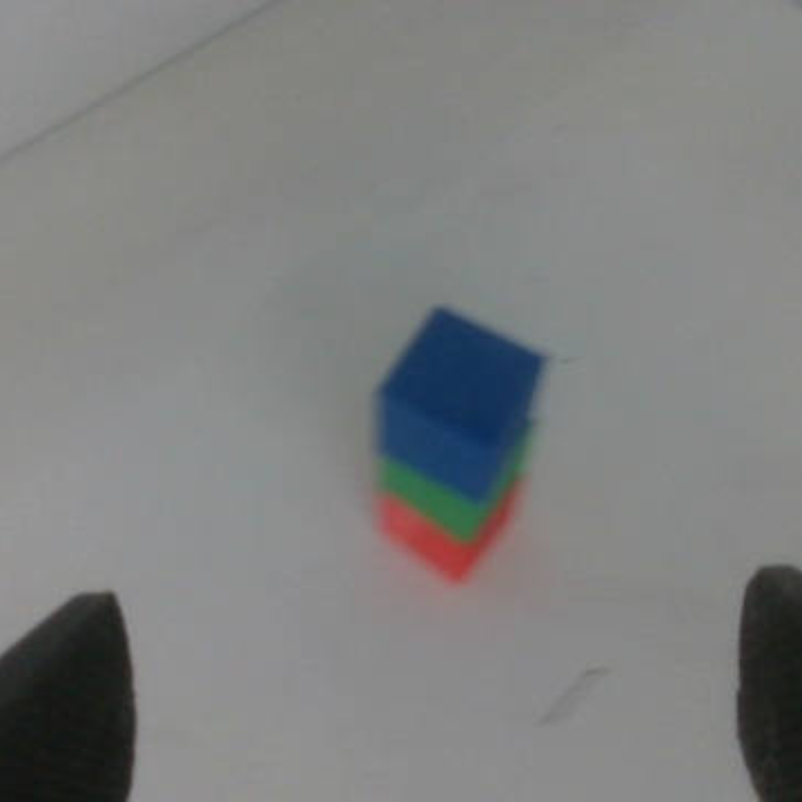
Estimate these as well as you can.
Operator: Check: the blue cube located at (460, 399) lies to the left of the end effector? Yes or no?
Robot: No.
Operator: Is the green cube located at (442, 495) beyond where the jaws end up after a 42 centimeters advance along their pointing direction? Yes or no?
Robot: No.
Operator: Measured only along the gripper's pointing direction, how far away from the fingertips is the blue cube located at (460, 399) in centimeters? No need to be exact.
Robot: 27
